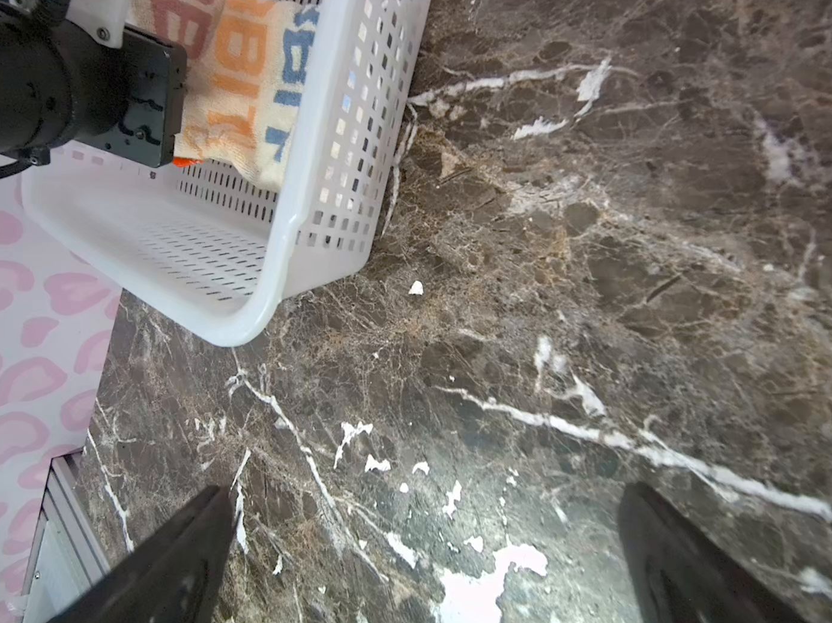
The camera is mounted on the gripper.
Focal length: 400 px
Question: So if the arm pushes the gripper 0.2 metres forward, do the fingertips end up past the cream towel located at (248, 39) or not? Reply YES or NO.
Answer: NO.

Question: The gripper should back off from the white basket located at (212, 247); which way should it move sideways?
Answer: right

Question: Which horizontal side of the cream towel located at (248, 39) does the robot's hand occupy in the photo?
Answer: right

